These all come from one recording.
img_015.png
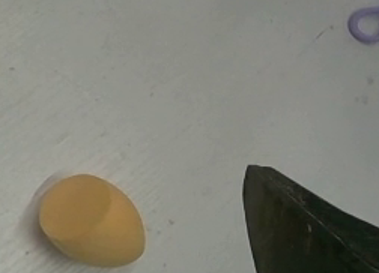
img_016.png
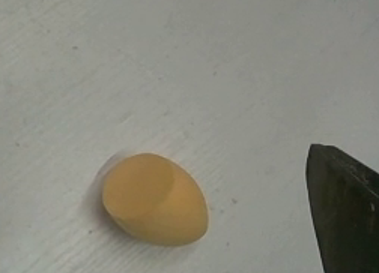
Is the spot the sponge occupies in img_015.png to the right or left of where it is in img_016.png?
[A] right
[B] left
B

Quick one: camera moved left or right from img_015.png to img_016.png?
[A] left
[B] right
A

